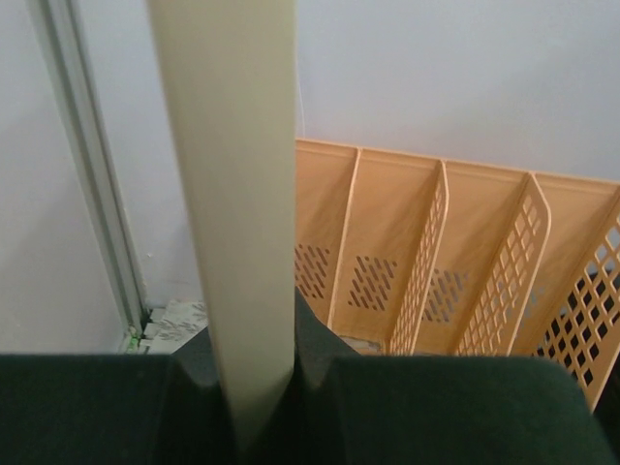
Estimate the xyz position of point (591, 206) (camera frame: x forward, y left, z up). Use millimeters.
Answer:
(406, -261, 24)

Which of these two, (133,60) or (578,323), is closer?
(133,60)

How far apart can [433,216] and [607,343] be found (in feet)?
0.59

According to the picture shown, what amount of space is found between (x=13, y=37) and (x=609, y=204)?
0.53m

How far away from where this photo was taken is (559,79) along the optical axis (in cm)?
40.8

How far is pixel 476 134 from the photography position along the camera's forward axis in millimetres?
441

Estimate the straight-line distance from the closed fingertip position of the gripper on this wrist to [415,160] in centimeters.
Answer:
30.3

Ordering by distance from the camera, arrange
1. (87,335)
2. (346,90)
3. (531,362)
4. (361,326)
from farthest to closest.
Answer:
(361,326)
(87,335)
(346,90)
(531,362)

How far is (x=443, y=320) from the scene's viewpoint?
526 mm

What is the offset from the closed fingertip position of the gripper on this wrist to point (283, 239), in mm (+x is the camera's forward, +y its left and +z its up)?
(-90, -10, 19)

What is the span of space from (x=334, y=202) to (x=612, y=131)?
287 mm

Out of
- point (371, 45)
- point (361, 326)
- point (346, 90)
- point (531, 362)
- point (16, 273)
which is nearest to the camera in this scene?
point (531, 362)

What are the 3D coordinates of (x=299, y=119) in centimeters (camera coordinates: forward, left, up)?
(42.9, 1.1, 11.6)

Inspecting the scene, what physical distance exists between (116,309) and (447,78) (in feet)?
1.57

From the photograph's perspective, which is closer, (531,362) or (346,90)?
(531,362)

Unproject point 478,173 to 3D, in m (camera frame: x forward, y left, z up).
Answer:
(0.410, -0.159, 0.056)

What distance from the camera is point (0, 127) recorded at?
0.988 ft

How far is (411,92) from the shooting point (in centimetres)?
41.4

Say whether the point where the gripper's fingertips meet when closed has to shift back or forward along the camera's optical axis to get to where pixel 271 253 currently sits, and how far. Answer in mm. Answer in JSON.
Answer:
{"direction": "back", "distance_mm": 90}

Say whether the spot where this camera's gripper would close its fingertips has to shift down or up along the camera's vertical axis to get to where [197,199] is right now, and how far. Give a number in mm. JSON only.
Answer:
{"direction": "up", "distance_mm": 25}

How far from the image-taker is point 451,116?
42.9 centimetres

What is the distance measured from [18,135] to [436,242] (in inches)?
14.23

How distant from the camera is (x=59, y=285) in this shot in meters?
0.40

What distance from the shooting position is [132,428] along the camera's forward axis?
0.097 ft

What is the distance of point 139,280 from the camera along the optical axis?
0.56m

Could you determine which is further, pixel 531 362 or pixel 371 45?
pixel 371 45

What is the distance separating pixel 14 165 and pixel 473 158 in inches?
17.18
